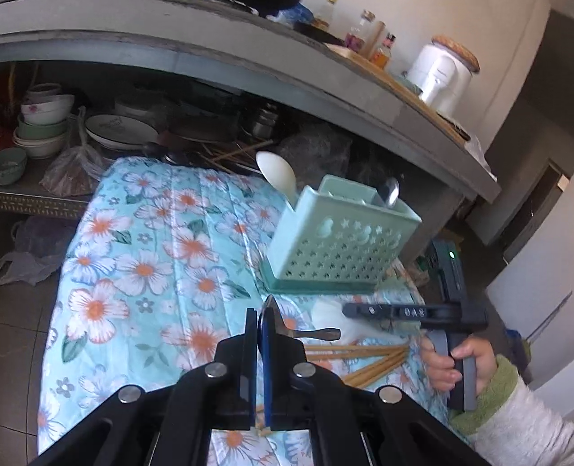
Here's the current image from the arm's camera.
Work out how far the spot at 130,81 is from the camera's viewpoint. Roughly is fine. Its depth is about 64 centimeters.
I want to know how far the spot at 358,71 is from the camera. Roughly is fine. I'd estimate 37 centimeters.
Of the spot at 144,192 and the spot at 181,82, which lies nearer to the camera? The spot at 144,192.
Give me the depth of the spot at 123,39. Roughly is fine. The depth is 24 centimeters.
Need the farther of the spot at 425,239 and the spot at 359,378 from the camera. It's the spot at 425,239.
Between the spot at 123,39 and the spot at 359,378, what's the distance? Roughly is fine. About 50 centimeters.
